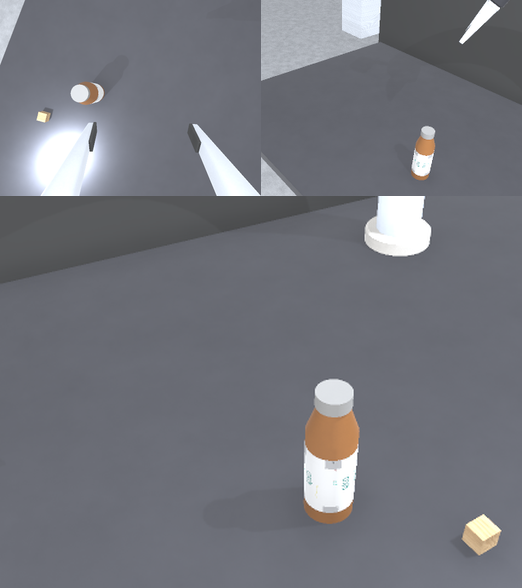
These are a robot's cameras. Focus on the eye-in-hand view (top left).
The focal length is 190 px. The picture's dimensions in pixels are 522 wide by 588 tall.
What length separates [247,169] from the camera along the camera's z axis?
458 mm

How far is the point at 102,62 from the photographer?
0.455 metres

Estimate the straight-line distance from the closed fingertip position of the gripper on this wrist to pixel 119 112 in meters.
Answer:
0.324

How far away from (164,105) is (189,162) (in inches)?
5.79

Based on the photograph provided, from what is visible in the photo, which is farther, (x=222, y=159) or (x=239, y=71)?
(x=239, y=71)

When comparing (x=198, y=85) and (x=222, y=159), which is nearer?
(x=222, y=159)

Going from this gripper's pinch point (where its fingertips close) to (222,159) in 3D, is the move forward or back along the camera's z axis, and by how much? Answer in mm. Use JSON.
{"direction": "back", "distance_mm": 34}

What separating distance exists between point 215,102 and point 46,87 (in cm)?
40.3

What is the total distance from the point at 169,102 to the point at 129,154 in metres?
0.158

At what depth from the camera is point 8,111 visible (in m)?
0.463

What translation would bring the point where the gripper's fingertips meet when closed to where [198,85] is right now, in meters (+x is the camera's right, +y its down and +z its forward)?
(0.153, -0.051, 0.317)

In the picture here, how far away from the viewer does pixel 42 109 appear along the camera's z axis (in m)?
0.461

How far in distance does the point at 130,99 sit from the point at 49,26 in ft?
0.848

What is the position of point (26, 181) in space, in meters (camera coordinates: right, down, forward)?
(-0.252, 0.203, 0.468)

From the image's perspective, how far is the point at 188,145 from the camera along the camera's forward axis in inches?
18.04

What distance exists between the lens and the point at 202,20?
44.8cm

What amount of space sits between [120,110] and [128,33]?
18.0 cm

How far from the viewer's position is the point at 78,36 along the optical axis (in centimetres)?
45.4

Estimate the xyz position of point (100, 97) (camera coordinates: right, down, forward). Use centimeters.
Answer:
(-6.4, -0.2, 41.3)

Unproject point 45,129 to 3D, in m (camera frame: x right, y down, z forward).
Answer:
(-0.205, 0.075, 0.463)

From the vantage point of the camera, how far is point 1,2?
3.946 ft

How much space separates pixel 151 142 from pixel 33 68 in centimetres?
33.2

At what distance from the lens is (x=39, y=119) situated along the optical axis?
0.442 meters

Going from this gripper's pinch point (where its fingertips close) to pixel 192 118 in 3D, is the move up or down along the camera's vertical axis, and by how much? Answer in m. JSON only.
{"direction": "down", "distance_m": 0.027}
